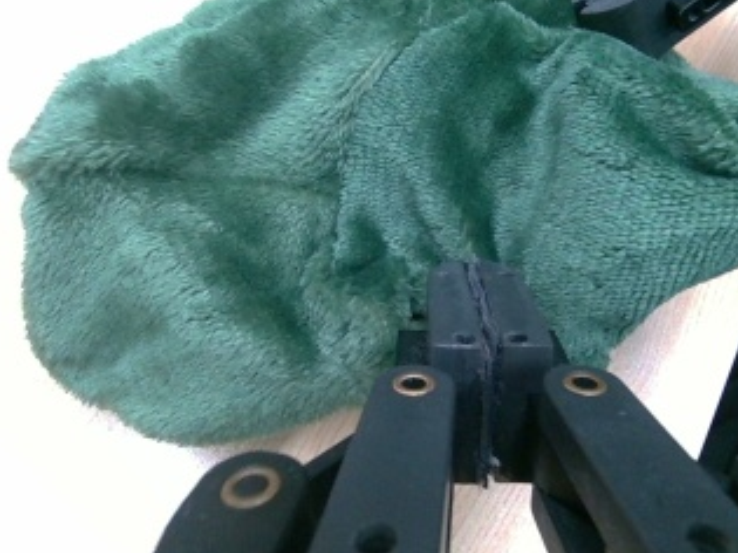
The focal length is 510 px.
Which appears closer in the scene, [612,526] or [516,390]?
[612,526]

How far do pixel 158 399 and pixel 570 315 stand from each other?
0.305 ft

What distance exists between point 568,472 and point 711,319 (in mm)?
142

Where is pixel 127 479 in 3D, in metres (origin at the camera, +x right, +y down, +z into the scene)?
(-0.060, 0.051, 0.132)

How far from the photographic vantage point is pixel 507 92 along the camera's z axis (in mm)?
127

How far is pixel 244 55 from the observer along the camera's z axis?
0.409ft

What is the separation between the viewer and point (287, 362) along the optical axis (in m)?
0.119

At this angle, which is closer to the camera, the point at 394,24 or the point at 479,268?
the point at 479,268

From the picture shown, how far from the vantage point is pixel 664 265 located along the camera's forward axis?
0.358ft

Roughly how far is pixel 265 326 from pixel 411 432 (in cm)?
6.5

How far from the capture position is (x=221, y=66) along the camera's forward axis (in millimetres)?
123

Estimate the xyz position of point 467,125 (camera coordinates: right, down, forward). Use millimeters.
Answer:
(25, -39, 128)

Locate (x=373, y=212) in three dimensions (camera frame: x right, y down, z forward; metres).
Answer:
(0.001, -0.016, 0.128)

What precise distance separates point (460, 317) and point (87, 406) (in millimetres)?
107

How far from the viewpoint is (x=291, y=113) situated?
125mm

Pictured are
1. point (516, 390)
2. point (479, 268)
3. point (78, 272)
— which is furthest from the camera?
point (78, 272)

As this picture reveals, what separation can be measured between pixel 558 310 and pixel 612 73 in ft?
0.193

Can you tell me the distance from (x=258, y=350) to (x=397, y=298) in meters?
0.033

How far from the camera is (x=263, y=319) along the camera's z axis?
0.393 ft

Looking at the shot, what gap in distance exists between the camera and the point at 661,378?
157 mm

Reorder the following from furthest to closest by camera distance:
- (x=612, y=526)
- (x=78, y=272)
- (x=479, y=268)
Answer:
(x=78, y=272) → (x=479, y=268) → (x=612, y=526)

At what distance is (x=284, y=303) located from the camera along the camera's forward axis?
0.124m
